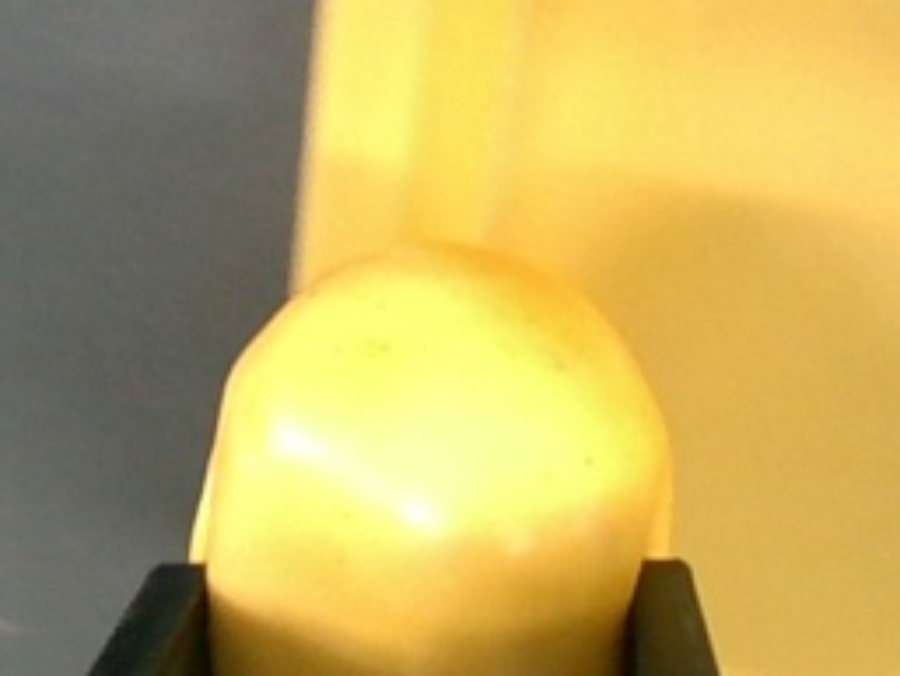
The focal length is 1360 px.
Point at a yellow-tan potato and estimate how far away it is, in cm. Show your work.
Location: (432, 516)
Edge pixels: (207, 595), (626, 624)
Apparent span = sqrt((626 - 207)**2 + (624 - 595)**2) = 420 px
True span ~ 4.6 cm
Distance = focal length * true span / apparent span = 1360 * 4.6 / 420 = 14.9 cm
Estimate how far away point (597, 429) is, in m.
0.151
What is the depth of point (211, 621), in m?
0.154
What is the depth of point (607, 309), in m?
0.225
